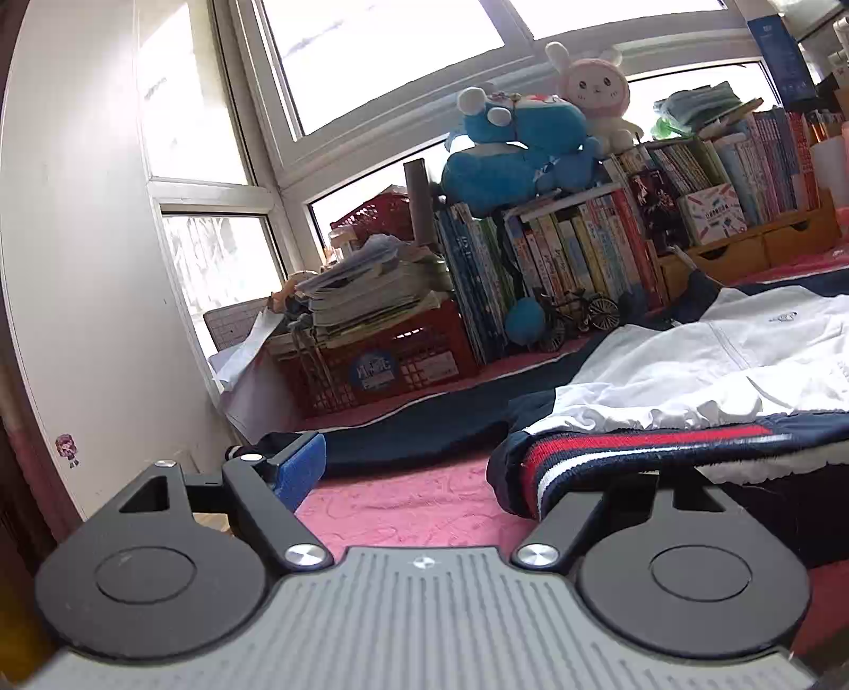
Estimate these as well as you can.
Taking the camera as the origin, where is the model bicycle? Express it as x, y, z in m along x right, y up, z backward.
(0.272, 0.051, -0.645)
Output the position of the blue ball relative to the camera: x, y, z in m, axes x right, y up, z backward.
(0.165, 0.037, -0.629)
